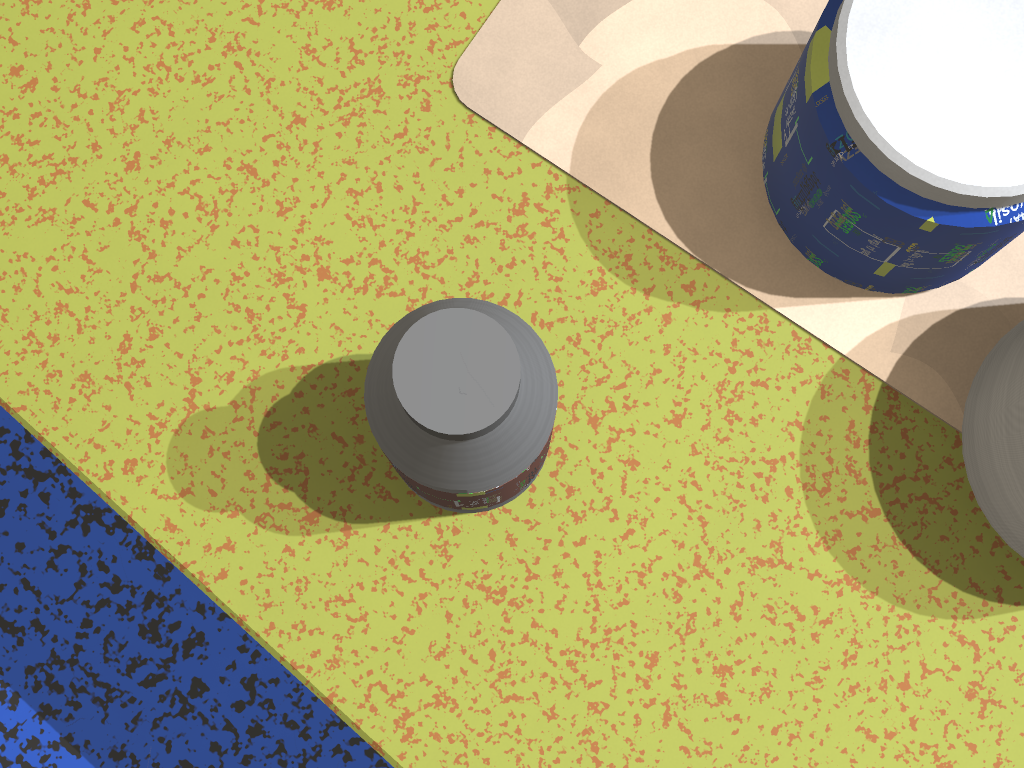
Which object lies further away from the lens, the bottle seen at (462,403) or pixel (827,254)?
Pixel (827,254).
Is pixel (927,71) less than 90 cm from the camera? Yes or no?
Yes.
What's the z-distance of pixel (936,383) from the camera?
Approx. 52.5 cm.
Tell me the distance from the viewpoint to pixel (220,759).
Approx. 110.3 cm.
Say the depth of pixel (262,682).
Approx. 111.0 cm.
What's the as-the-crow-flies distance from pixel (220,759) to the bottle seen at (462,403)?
Approx. 76.0 cm.
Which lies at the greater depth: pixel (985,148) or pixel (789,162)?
Pixel (789,162).
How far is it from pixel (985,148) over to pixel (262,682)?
Approx. 78.4 cm.
